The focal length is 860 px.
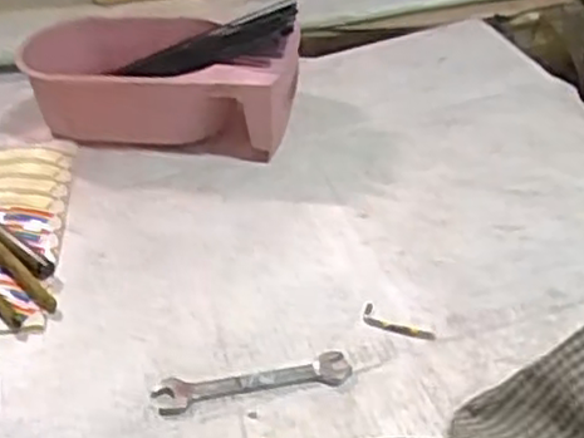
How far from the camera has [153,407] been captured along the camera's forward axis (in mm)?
630

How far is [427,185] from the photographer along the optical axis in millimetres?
816

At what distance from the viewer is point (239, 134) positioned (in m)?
0.820

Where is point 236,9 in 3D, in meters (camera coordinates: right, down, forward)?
(-0.068, -0.259, 1.059)

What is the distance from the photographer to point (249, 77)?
0.783 m

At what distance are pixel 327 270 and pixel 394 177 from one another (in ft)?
0.442

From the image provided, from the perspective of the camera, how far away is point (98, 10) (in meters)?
1.056

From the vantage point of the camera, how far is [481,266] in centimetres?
72.6

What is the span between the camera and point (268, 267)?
2.419 feet

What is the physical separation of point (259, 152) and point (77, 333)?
257mm

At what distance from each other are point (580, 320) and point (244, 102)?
339 millimetres

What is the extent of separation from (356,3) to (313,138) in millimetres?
291

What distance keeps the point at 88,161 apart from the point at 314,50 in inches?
12.40

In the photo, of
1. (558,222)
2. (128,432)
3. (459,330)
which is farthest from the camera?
(558,222)

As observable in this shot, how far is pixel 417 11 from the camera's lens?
1.059 m

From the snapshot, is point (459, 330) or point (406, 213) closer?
point (459, 330)

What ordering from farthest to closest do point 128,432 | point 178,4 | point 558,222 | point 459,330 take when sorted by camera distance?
1. point 178,4
2. point 558,222
3. point 459,330
4. point 128,432

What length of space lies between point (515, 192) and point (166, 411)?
379 millimetres

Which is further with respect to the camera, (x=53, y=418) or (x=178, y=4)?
(x=178, y=4)

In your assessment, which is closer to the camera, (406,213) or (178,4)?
(406,213)

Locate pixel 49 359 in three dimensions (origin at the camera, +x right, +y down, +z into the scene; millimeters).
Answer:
(-190, 111, 666)

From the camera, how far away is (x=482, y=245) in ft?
2.440

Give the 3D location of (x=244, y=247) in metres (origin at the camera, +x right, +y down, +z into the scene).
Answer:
(-0.042, 0.025, 0.754)
